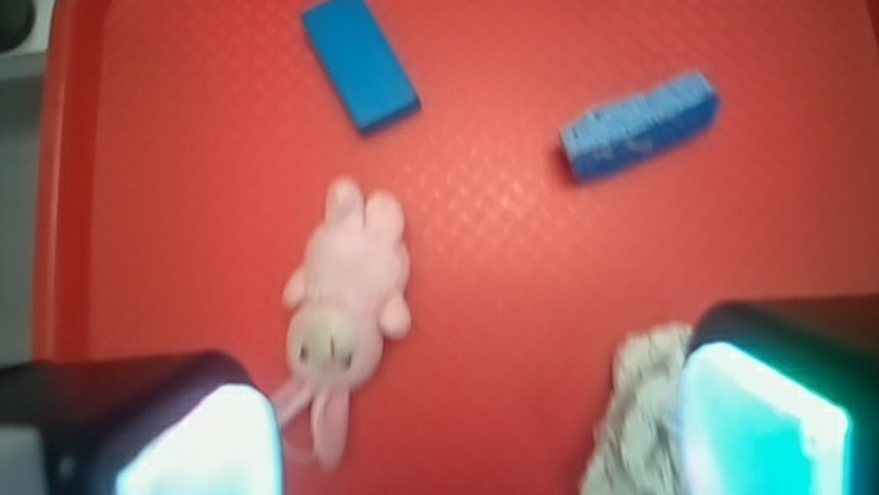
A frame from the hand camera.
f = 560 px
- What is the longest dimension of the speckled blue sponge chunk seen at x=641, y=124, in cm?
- 7.0 centimeters.
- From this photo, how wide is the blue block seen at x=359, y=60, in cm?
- 2.9 centimeters.
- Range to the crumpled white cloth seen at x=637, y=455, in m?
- 0.205 meters.
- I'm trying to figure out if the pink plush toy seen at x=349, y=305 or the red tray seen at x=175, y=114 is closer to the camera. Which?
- The pink plush toy.
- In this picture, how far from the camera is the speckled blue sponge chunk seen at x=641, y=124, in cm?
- 22.9 centimeters.
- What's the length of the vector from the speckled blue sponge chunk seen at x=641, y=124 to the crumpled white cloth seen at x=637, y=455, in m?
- 0.128 meters.
